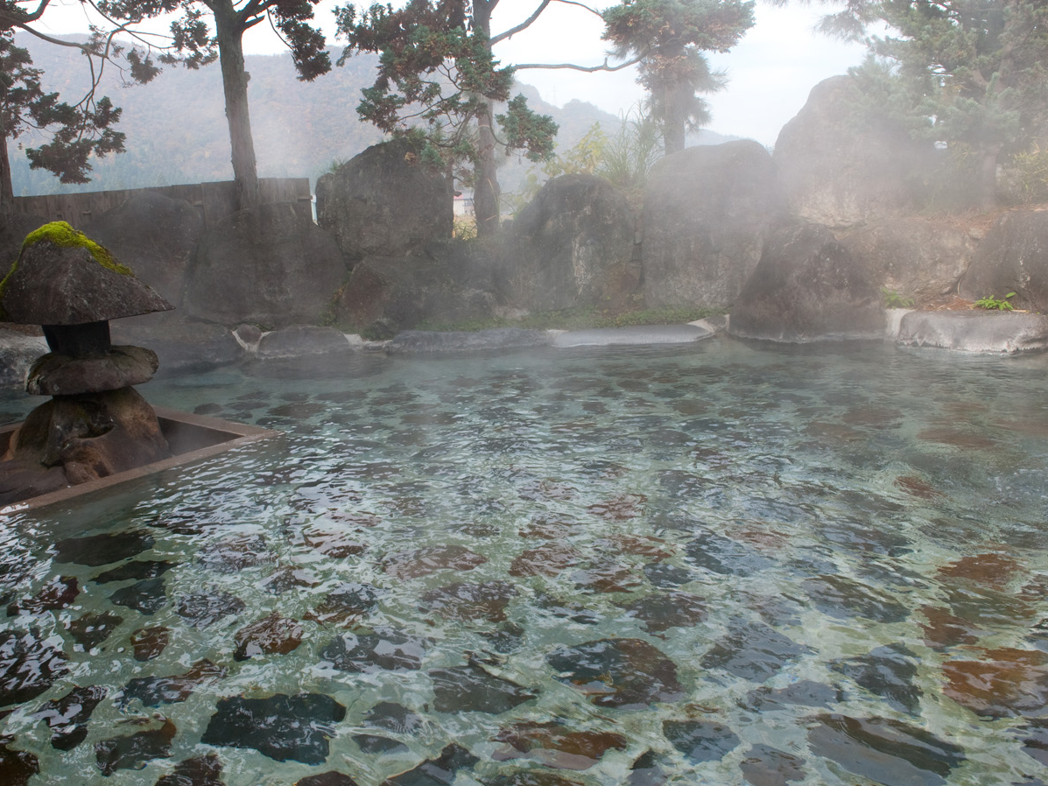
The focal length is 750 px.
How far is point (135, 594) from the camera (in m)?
3.654
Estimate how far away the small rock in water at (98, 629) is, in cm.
337.7
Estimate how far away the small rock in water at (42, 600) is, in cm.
364.6
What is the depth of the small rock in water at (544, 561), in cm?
388.3
